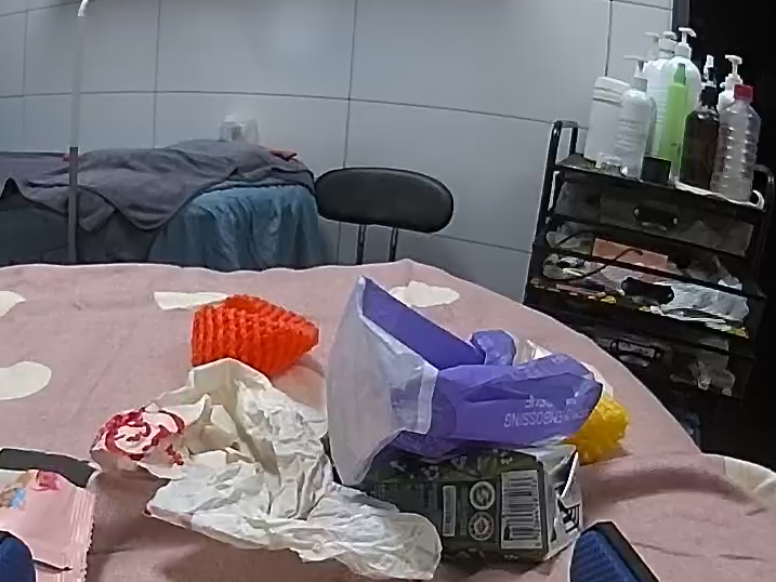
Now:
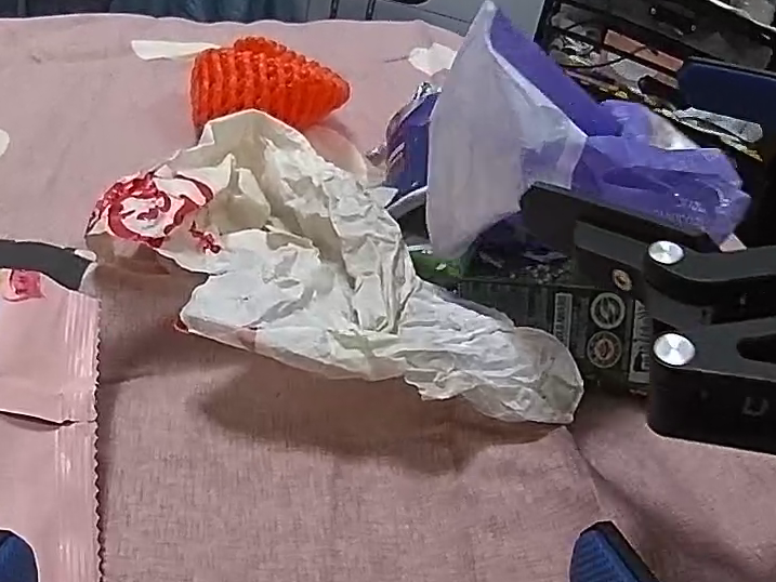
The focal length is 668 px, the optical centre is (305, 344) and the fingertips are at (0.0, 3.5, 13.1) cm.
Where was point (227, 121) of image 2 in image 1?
[208, 368]
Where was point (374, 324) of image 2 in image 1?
[283, 514]
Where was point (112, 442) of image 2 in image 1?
out of view
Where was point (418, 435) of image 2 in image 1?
out of view
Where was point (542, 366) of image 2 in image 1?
[407, 539]
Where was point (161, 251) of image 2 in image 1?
[141, 464]
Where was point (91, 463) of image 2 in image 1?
out of view
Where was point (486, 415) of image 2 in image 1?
[359, 575]
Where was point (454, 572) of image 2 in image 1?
out of view
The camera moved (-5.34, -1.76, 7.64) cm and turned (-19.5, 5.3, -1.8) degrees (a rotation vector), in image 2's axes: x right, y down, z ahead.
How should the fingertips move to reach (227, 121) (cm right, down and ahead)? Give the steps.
Same point in image 1: (208, 368)
Lens distortion: small
Without the rotation = (208, 368) rotated by (19.5, -5.3, 1.8) degrees = (140, 128)
Disparity in x = 140 − 227 = -87 px
Pixels from centre = 140 − 305 = -165 px
Depth = (focal length × move right − pixels from centre × move ahead) / disparity = (668 × (-5.34) − (-165) × 7.64) / (-87) = (-3567.12 − (-1260.6)) / (-87) = -2306.52 / (-87) = 26.5 cm
Right of the camera ≈ -3.3 cm
Down from the camera ≈ -9.3 cm
Offset = (right, down, depth) − fingertips = (-3.3, -9.3, 26.5) − (0.0, 3.5, 13.1) = (-3.3, -12.8, 13.4) cm
Would the fingertips close on that exact spot? no
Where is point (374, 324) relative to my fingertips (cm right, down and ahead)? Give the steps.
Same point in image 1: (283, 514)
Lens distortion: small
Without the rotation = (283, 514) rotated by (19.5, -5.3, 1.8) degrees = (220, 281)
Disparity in x = 220 − 374 = -154 px
Pixels from centre = 220 − 305 = -85 px
Depth = (focal length × move right − pixels from centre × move ahead) / disparity = (668 × (-5.34) − (-85) × 7.64) / (-154) = (-3567.12 − (-649.4)) / (-154) = -2917.72 / (-154) = 18.9 cm
Right of the camera = (x − centre x) × depth / focal length = (374 − 305) × 18.9 / 668 = 2.0 cm
Down from the camera = (y − centre y) × depth / focal length = (324 − 344) × 18.9 / 668 = -0.6 cm
Offset = (right, down, depth) − fingertips = (2.0, -0.6, 18.9) − (0.0, 3.5, 13.1) = (2.0, -4.1, 5.8) cm
Would the fingertips close on that exact spot? no
